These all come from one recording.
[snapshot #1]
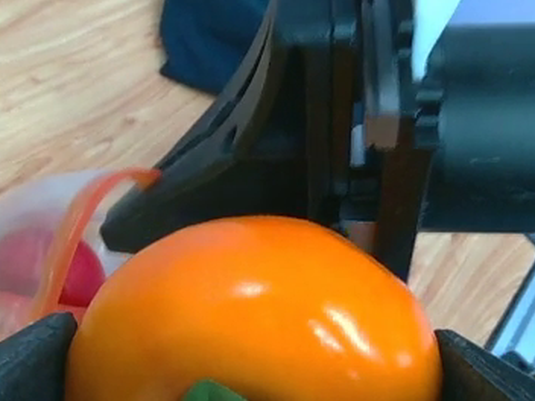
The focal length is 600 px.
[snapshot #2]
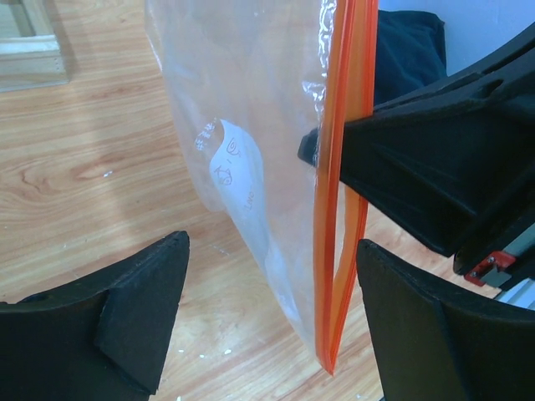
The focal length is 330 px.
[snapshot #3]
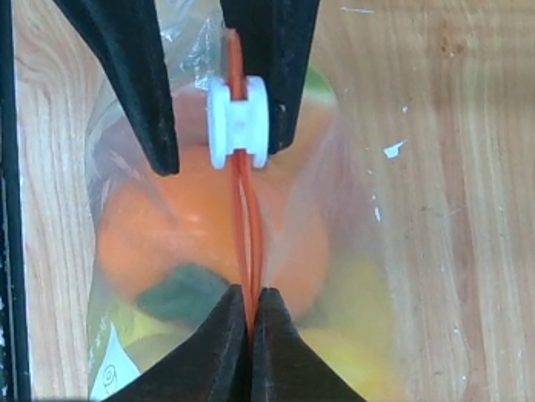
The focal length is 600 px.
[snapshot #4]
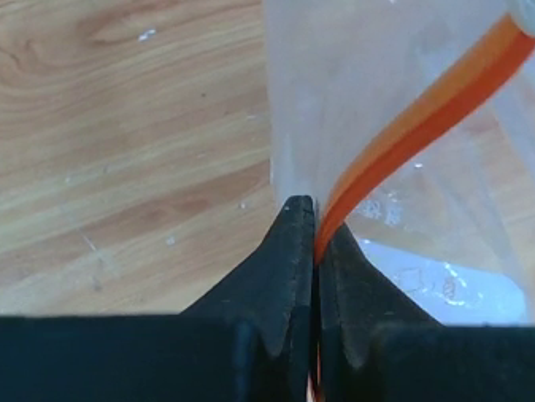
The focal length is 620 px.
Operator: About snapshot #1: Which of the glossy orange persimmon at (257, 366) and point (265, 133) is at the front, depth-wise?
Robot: the glossy orange persimmon at (257, 366)
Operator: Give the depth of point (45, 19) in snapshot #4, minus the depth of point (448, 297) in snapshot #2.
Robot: 0.215m
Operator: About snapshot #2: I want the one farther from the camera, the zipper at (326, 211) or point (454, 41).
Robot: point (454, 41)
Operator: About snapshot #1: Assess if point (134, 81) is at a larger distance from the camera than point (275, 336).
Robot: yes
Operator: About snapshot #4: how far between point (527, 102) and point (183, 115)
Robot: around 0.205m
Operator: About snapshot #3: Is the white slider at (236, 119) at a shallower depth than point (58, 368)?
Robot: yes
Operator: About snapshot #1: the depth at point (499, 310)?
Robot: around 0.580m
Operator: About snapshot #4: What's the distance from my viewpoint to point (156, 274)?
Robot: around 0.309m
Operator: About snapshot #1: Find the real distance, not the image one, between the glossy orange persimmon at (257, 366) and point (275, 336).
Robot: around 0.007m
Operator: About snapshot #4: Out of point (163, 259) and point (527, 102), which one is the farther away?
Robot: point (527, 102)
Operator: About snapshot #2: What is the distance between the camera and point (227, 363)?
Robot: around 0.325m
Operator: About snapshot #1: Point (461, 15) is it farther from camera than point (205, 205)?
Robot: yes
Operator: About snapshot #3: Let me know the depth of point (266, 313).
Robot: around 0.121m
